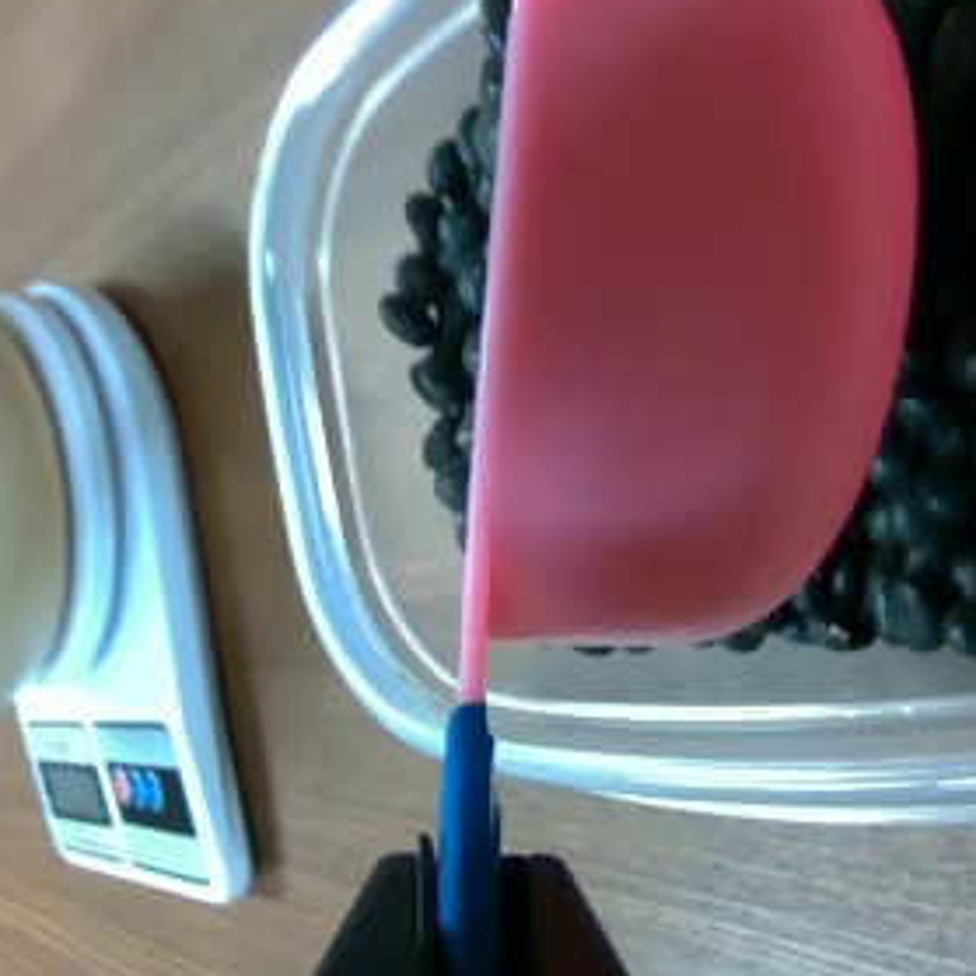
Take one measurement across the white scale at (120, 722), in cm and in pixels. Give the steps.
Physical size ≈ 21.5 cm
Edges: (47, 286), (150, 886)
Apparent size = √((150 - 47)² + (886 - 286)²) = 609 px
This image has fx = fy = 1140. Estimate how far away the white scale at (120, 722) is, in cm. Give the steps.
Distance from the camera = focal length · physical size / apparent size = 1140 · 21.5 / 609 = 40.2 cm
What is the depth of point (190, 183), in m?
0.36
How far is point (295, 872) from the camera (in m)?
0.36
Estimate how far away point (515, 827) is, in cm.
27.4
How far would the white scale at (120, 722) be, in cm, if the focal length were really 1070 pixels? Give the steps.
Distance from the camera = focal length · physical size / apparent size = 1070 · 21.5 / 609 = 37.8 cm
